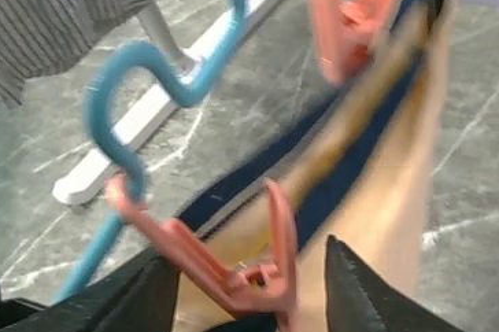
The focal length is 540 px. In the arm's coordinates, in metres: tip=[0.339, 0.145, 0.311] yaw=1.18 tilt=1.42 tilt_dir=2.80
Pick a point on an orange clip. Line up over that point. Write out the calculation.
Orange clip: at (252, 287)
Spot straight below the gripper: (253, 258)
Gap right in the picture ≈ 0.000 m
Gap up in the picture ≈ -0.009 m
Picture right, in the arm's axes = (cos(yaw), sin(yaw)) = (cos(1.18), sin(1.18)) = (0.381, 0.925)
Picture up, in the arm's axes = (-sin(yaw), cos(yaw)) = (-0.925, 0.381)
Move = gap right × picture right + gap up × picture up = 0.000 × (0.381, 0.925) + (-0.009) × (-0.925, 0.381) = (0.008, -0.003) m
Goal = tip + move = (0.339, 0.145) + (0.008, -0.003) = (0.347, 0.142) m
Distance to move = √(0.008² + (-0.003)²) = 0.009 m
Lined up before moving (within 0.02 m)? 0.009 < 0.02, so yes
